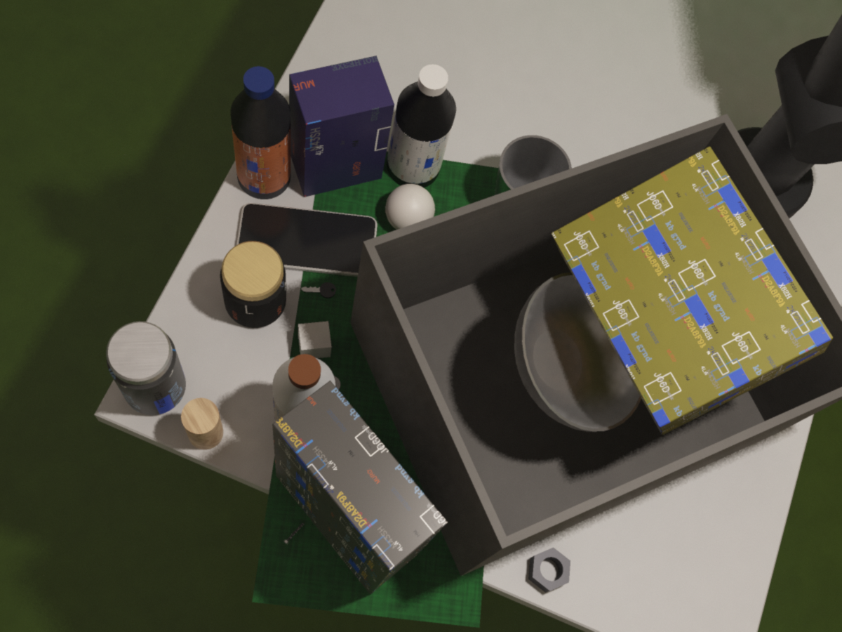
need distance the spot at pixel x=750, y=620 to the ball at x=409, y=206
22.7 in.

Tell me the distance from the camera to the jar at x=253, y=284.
40.3 in.

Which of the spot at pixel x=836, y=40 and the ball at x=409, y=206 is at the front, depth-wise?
The spot at pixel x=836, y=40.

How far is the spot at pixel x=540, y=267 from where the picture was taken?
46.0 in.

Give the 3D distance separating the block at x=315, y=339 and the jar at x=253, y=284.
3.8 in.

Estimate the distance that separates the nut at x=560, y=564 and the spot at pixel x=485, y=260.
13.1 in.

